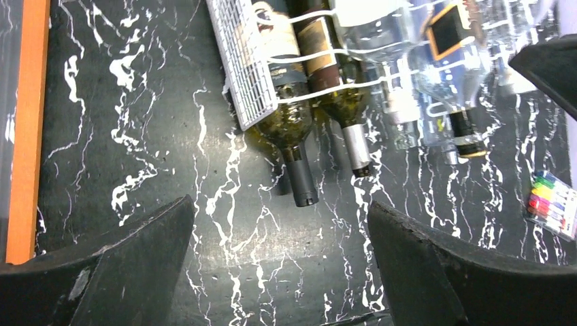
Does the wine bottle at (x=333, y=69) appear on the left or right relative to the tool tip?
Answer:
right
I want to know the distance between the gripper fingertips and the labelled bottle at (x=285, y=127). In centimetres, please. Number only.
Answer:
20.2
find the forward offset of the wine bottle at (x=333, y=69) from the fingertips along the gripper's axis
In centimetres, please. Number only.
Answer:
21.2
